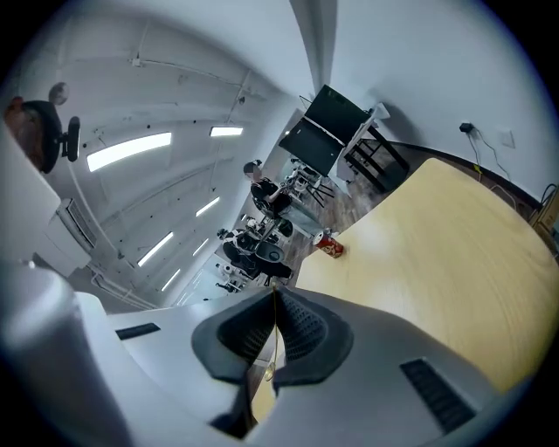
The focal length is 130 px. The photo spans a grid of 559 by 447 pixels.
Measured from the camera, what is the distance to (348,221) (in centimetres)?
169.8

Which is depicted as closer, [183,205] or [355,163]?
[355,163]

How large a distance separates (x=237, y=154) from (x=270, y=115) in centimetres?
189.2

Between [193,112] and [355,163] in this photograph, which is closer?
[355,163]

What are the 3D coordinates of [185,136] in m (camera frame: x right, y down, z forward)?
(-2.024, -1.836, 2.260)

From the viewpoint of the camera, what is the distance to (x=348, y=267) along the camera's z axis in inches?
12.57

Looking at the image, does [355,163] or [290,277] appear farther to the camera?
[290,277]

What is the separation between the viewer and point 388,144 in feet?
3.521

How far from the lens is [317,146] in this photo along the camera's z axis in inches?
39.59

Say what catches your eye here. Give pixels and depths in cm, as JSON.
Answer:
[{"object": "can", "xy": [328, 244], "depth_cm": 37.6}]

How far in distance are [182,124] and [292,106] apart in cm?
305.3

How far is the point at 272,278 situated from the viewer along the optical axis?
112.09 inches

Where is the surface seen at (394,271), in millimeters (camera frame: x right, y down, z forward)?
(222, 97, 193)

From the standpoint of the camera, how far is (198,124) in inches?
91.50

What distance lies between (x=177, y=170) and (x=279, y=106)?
3.453 metres

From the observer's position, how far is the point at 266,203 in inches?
71.34

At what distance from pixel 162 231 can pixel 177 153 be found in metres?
2.715

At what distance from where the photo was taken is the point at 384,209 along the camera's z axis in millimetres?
305
